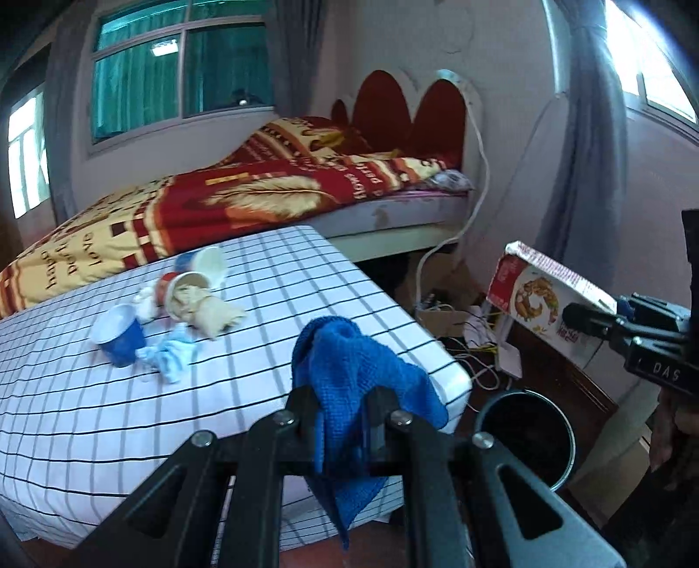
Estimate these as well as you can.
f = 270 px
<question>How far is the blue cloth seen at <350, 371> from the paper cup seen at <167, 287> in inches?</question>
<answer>12.9 inches.</answer>
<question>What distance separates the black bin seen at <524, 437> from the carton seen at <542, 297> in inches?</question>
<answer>20.8 inches.</answer>
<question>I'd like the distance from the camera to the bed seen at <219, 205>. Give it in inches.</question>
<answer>23.0 inches.</answer>
